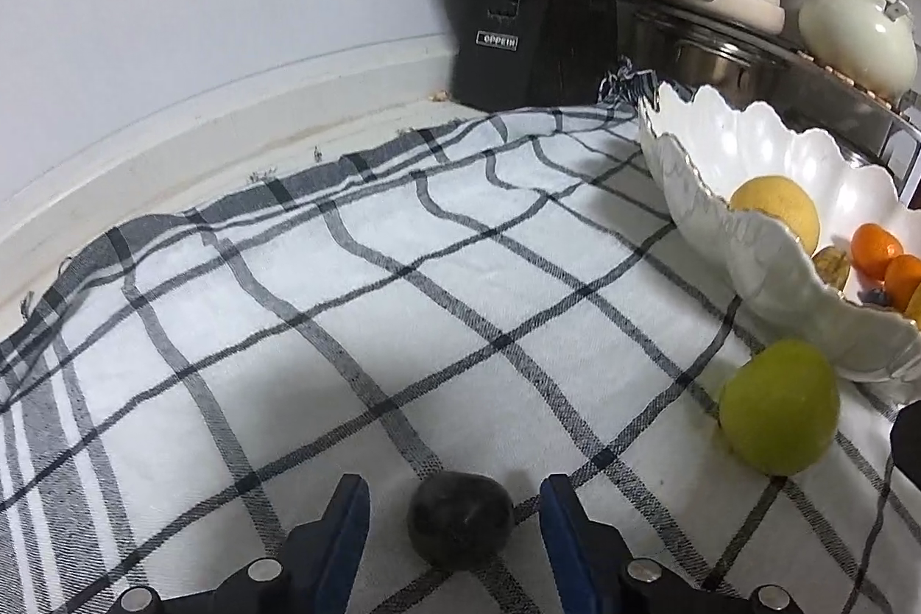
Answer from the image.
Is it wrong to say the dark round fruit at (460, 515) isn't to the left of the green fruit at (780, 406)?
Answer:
Yes.
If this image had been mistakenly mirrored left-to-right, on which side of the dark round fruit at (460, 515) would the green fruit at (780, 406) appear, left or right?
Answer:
Left.
